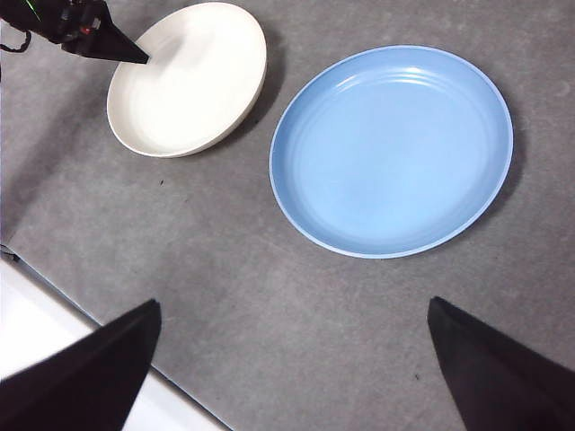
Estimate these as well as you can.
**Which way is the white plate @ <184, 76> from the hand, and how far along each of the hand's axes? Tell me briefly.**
The fingertips need to go 128 millimetres left, 50 millimetres up and 395 millimetres forward.

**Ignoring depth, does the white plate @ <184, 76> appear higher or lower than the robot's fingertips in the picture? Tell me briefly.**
In the picture, the white plate @ <184, 76> appears higher than the robot's fingertips.

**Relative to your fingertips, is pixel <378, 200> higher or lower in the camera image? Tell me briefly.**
In the camera image, pixel <378, 200> appears higher than the fingertips.

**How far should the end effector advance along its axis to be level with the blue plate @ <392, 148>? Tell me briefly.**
Something like 252 millimetres.

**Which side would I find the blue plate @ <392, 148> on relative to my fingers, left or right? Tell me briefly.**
For the blue plate @ <392, 148>, it's right.

